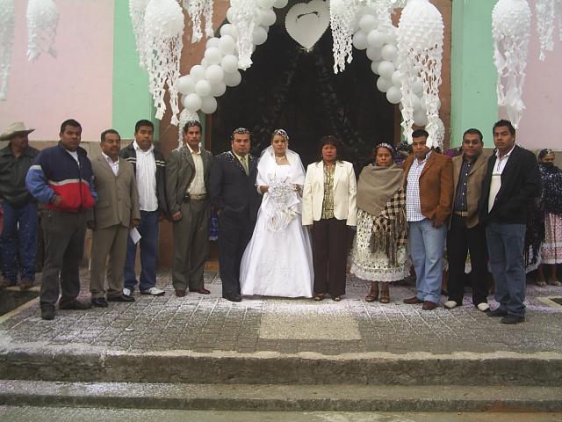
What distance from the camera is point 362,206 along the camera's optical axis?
6391 mm

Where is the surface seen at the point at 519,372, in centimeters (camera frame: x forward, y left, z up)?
(456, -176, -119)

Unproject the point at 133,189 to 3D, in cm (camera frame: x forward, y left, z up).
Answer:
(627, 150, 22)

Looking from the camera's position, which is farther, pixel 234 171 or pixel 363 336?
pixel 234 171

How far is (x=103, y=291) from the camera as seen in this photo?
6.11m

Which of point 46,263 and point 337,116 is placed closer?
point 46,263

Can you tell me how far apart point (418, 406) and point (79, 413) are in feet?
7.53

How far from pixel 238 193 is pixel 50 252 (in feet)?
6.48

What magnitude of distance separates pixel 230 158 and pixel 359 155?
2853 millimetres

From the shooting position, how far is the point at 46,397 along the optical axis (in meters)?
4.30

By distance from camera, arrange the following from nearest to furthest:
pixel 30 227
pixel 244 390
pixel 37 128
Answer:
pixel 244 390 < pixel 30 227 < pixel 37 128

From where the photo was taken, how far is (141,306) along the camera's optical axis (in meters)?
6.11

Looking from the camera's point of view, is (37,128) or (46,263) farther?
(37,128)

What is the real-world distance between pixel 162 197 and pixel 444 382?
3.48 m

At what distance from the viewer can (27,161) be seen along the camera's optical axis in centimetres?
695

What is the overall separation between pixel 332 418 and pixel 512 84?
3.98 meters

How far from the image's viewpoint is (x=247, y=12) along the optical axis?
20.5ft

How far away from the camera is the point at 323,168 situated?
260 inches

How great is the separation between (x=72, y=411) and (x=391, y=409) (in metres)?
2.17

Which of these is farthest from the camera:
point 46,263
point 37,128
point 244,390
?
point 37,128

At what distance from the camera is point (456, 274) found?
623 cm

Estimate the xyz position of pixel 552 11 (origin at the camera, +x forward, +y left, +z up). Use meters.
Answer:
(5.96, -2.62, 1.91)

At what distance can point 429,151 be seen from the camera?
20.8ft
